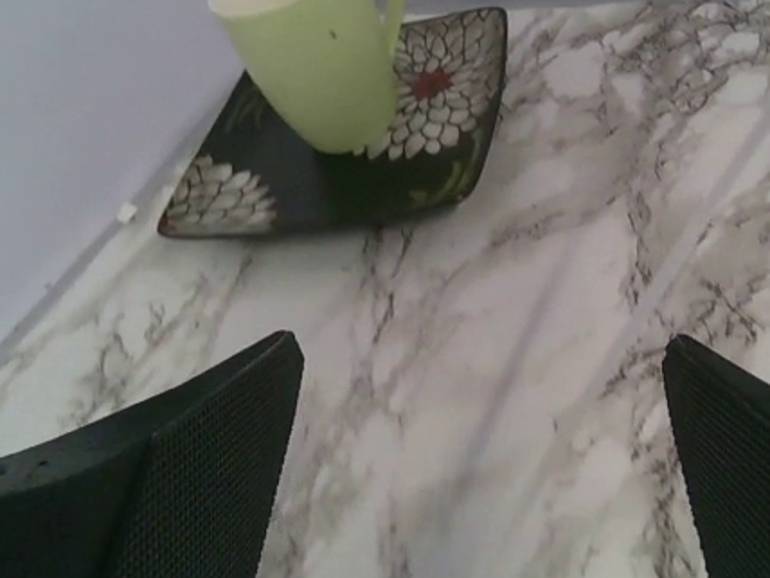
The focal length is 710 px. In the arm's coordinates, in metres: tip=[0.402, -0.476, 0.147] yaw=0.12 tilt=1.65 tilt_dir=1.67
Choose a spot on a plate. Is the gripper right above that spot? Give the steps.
Plate: at (457, 98)
Where the gripper would land: (568, 574)
Error right in the picture ≈ -0.044 m
Error up in the picture ≈ 0.283 m
Picture right, in the arm's axes = (cos(yaw), sin(yaw)) = (cos(0.12), sin(0.12)) = (0.993, 0.120)
Picture up, in the arm's axes = (-sin(yaw), cos(yaw)) = (-0.120, 0.993)
Move = error right × picture right + error up × picture up = -0.044 × (0.993, 0.120) + 0.283 × (-0.120, 0.993) = (-0.078, 0.276) m
New position = tip + move = (0.402, -0.476) + (-0.078, 0.276) = (0.324, -0.200) m
Length of the move = √((-0.078)² + 0.276²) = 0.287 m
Lined up (within 0.02 m)? 0.287 ≥ 0.02, so no
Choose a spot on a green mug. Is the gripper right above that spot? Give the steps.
Green mug: at (315, 33)
Where the gripper would land: (568, 574)
Error right in the picture ≈ -0.095 m
Error up in the picture ≈ 0.242 m
Picture right, in the arm's axes = (cos(yaw), sin(yaw)) = (cos(0.12), sin(0.12)) = (0.993, 0.120)
Picture up, in the arm's axes = (-sin(yaw), cos(yaw)) = (-0.120, 0.993)
Move = error right × picture right + error up × picture up = -0.095 × (0.993, 0.120) + 0.242 × (-0.120, 0.993) = (-0.123, 0.229) m
New position = tip + move = (0.402, -0.476) + (-0.123, 0.229) = (0.279, -0.247) m
Length of the move = √((-0.123)² + 0.229²) = 0.260 m
Lined up (within 0.02 m)? 0.260 ≥ 0.02, so no
